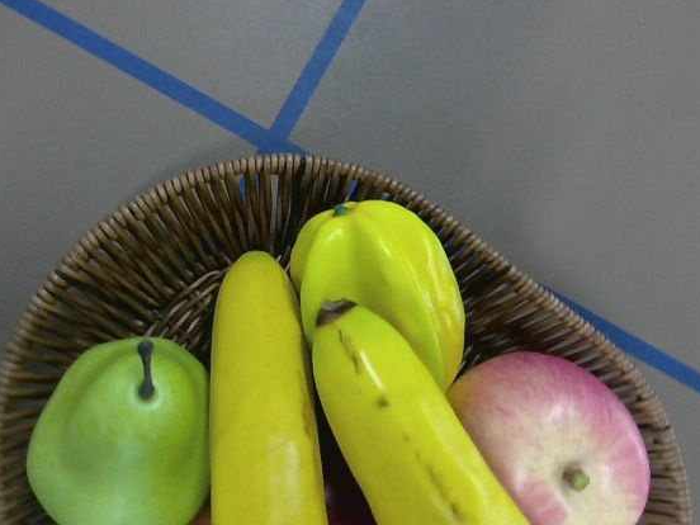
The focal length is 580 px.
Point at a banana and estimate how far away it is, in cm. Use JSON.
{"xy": [265, 449], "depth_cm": 18.5}
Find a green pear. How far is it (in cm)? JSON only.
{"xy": [118, 443], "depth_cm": 18.7}
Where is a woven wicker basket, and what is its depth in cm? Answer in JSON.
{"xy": [143, 272], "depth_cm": 25.3}
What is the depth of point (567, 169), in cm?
31.2
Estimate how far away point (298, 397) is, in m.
0.198
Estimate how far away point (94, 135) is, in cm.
27.6
